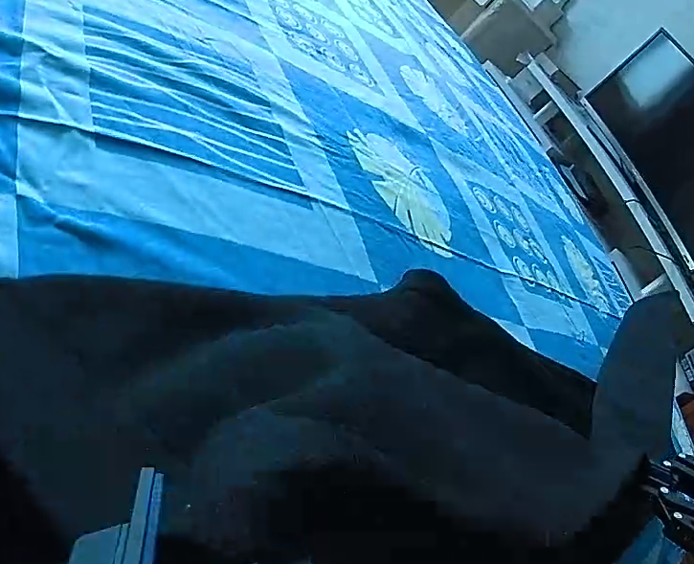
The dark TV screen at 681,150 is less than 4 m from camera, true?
yes

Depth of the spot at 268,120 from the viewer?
about 0.41 m

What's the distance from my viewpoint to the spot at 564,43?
about 2.67 m

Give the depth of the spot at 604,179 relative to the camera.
about 2.18 m

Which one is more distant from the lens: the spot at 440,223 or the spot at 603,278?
the spot at 603,278

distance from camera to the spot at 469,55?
about 1.43 m

